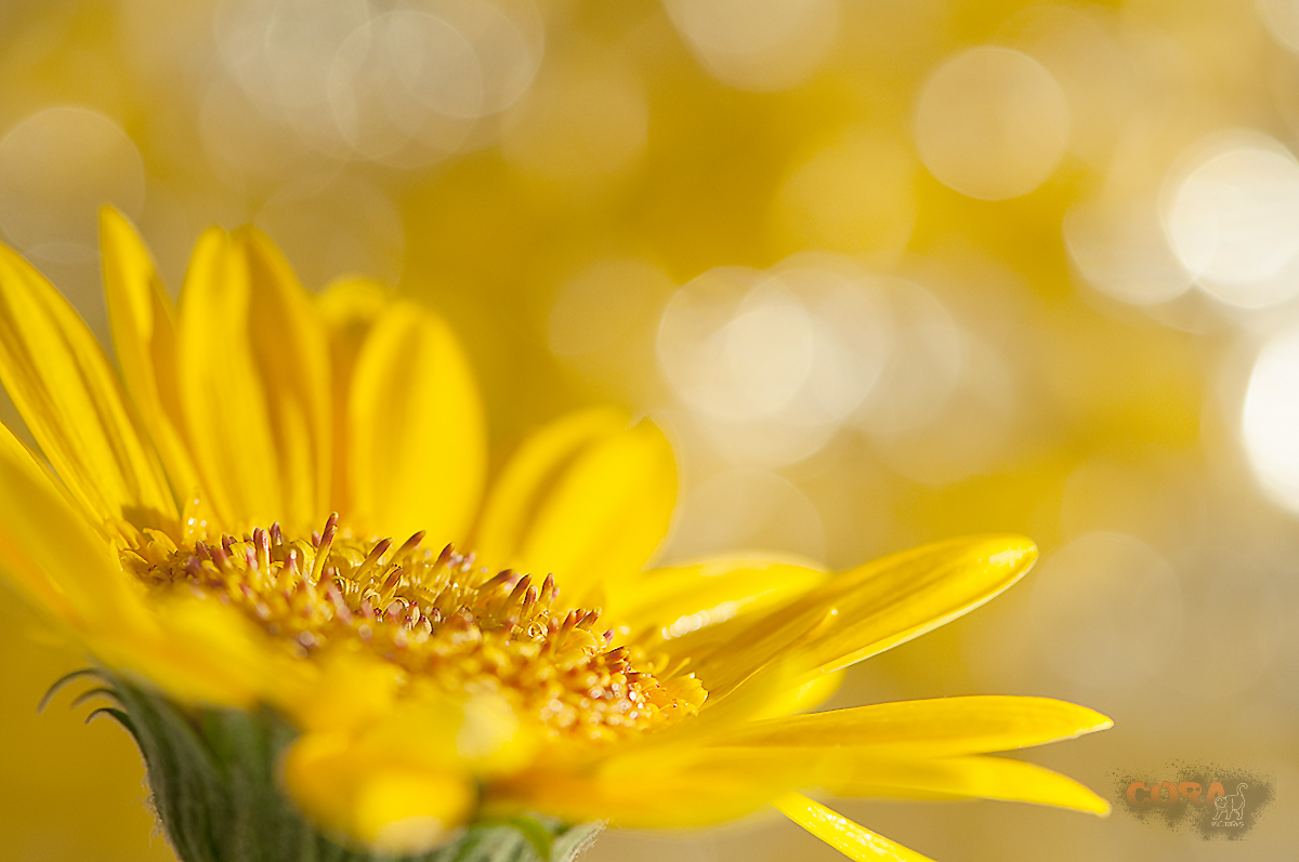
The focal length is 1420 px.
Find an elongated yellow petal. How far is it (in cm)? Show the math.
Location: (930, 726)
Opposite edges: (727, 737), (1110, 720)
Apparent size = sqrt((1110 - 727)^2 + (737 - 720)^2) = 383 px
True size: about 1.5 cm
Depth = focal length * true size / apparent size = 1420 * 1.5 / 383 = 5.6 cm
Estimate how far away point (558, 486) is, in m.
0.08
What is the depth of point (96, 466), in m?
0.07
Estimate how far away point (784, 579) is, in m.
0.08
